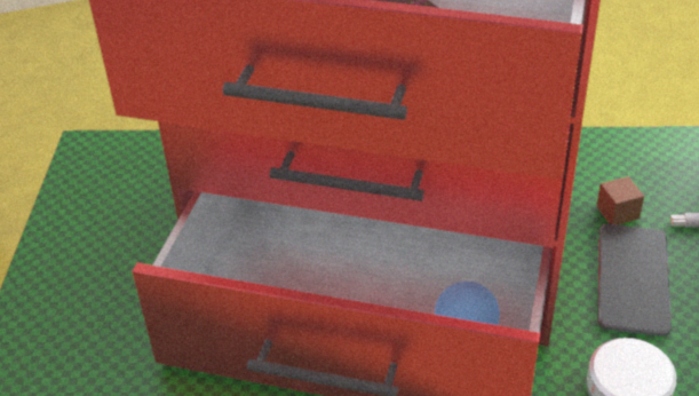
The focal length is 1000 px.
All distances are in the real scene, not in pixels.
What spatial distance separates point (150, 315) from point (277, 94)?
33.5 cm

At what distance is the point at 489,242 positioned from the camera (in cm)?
115.6

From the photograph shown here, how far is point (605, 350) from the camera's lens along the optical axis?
1008mm

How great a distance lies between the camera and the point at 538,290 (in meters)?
0.957

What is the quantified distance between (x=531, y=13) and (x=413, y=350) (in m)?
0.348

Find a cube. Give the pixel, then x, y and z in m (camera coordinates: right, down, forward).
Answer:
(620, 200), at (0.319, 0.003, 1.166)

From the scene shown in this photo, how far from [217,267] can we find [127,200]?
18.0cm

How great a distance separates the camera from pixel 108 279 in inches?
45.47

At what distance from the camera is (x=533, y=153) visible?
2.568 feet

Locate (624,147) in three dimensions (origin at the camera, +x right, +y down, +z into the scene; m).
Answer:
(0.360, -0.067, 1.297)

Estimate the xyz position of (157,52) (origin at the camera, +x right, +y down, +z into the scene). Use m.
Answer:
(-0.156, -0.119, 0.814)

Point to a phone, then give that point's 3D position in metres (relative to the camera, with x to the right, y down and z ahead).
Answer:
(634, 280), at (0.319, 0.093, 1.112)

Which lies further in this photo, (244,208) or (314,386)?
(244,208)

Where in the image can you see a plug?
(696,220)

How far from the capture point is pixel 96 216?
123.4 centimetres

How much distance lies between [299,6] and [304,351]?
0.370 meters

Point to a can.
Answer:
(630,380)

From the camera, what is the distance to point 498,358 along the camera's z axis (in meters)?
0.906

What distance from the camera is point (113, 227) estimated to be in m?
1.219
